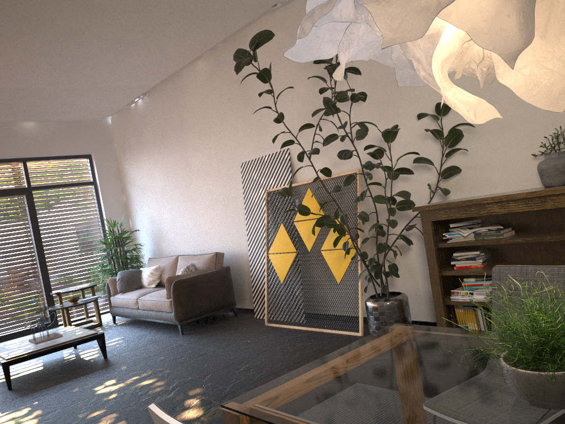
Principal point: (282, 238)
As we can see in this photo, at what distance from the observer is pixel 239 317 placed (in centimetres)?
655

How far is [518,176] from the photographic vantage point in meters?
3.79

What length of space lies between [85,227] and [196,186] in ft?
9.28

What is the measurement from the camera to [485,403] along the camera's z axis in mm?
1336

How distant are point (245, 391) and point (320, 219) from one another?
182 cm

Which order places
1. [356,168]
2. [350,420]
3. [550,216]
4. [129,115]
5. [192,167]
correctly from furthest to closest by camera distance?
[129,115], [192,167], [356,168], [550,216], [350,420]

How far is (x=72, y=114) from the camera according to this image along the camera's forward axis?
7933 mm

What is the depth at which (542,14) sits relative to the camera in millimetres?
1018

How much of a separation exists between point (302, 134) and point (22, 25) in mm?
2918

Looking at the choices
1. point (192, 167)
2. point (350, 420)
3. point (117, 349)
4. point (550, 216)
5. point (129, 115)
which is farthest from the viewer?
point (129, 115)

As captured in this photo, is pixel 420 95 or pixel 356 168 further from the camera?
pixel 356 168

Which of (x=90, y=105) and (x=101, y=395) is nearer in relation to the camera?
(x=101, y=395)

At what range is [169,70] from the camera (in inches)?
259

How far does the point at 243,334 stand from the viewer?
18.4 feet

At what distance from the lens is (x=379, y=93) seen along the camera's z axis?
4610 millimetres

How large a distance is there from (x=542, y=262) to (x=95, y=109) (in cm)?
689

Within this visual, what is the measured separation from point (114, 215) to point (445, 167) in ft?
21.7

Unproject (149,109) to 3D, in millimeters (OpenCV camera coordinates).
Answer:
(-2169, -2104, 7953)

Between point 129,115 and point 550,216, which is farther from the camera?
point 129,115

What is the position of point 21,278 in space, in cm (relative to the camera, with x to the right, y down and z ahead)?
(-434, 66, 812)

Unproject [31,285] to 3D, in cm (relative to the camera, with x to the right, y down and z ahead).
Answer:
(-422, 78, 822)

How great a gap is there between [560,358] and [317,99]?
14.4ft

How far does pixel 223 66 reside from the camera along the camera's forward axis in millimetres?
6310
